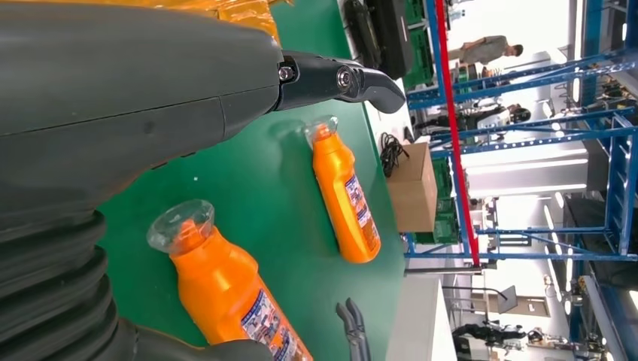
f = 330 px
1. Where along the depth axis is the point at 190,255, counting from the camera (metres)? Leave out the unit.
0.304
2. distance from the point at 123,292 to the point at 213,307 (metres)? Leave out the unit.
0.079
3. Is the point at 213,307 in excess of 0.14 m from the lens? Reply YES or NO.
YES
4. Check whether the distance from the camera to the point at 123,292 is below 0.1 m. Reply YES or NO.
NO
